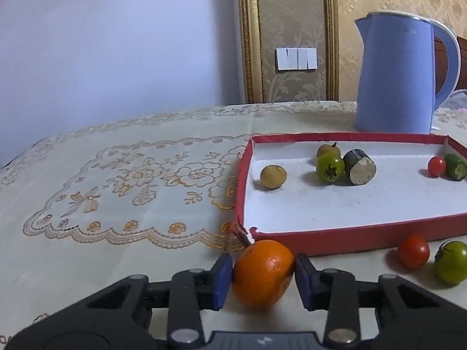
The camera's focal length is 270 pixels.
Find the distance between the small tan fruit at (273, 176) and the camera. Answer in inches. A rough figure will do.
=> The small tan fruit at (273, 176) is at a depth of 11 in.
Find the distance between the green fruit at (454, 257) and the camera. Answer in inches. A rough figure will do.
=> The green fruit at (454, 257) is at a depth of 6 in.
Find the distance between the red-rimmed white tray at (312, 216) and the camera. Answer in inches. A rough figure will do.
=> The red-rimmed white tray at (312, 216) is at a depth of 10 in.
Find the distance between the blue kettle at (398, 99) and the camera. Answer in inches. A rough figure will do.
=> The blue kettle at (398, 99) is at a depth of 15 in.
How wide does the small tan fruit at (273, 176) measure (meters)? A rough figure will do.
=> A grasp on the small tan fruit at (273, 176) requires a jaw opening of about 0.03 m.
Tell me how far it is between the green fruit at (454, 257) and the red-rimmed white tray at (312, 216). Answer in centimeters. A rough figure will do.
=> The real-world distance between the green fruit at (454, 257) and the red-rimmed white tray at (312, 216) is approximately 14 cm.
